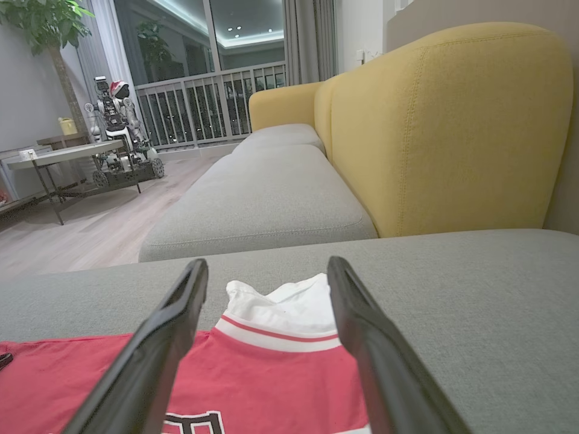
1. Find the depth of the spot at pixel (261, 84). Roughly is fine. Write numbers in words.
Three hundred eighty-five centimetres.
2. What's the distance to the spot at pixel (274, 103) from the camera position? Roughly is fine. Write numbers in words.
Two hundred eighty-four centimetres.
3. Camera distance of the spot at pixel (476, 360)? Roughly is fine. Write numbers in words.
Twenty-five centimetres.
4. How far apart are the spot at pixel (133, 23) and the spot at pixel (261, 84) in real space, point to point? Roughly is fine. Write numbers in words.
One hundred seventy-eight centimetres.
